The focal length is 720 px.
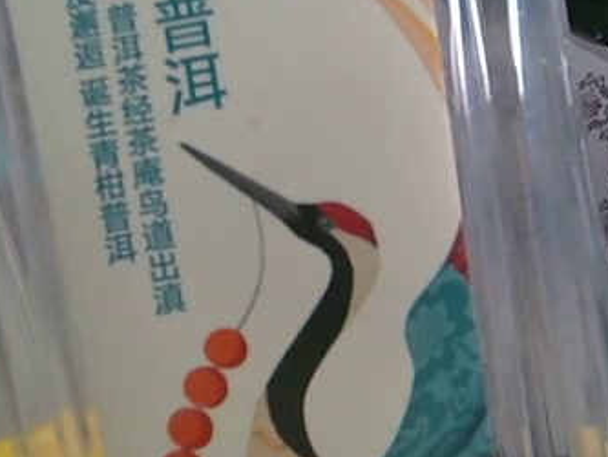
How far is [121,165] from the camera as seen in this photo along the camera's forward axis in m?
0.06

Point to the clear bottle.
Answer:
(276, 201)

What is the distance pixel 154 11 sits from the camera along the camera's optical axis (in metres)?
0.06

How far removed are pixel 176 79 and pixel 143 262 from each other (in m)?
0.02

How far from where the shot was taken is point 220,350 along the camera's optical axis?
0.07 metres

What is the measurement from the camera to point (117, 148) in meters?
0.06

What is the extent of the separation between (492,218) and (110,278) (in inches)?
1.35

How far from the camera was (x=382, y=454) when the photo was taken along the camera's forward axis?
65 millimetres

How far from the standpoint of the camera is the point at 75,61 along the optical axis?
6.4cm

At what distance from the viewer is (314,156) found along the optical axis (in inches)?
2.51

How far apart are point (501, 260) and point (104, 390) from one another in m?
0.04

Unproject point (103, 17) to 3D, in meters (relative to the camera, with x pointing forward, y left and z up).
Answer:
(0.064, 0.017, 0.018)

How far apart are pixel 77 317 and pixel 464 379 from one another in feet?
0.11

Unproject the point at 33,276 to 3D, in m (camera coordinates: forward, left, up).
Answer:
(0.066, 0.024, -0.004)

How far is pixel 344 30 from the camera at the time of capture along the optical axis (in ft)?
0.21
